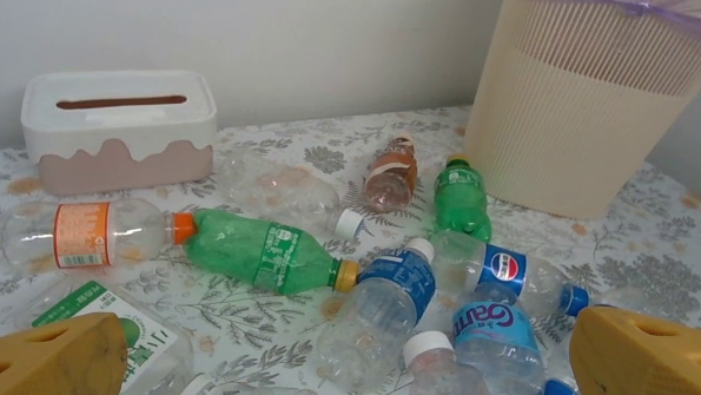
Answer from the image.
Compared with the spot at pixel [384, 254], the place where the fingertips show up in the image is lower.
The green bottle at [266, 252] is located 33 cm from the end effector's fingertips.
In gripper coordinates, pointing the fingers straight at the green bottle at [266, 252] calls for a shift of 7 cm to the left and 18 cm down.
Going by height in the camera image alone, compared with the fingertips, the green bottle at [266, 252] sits higher.
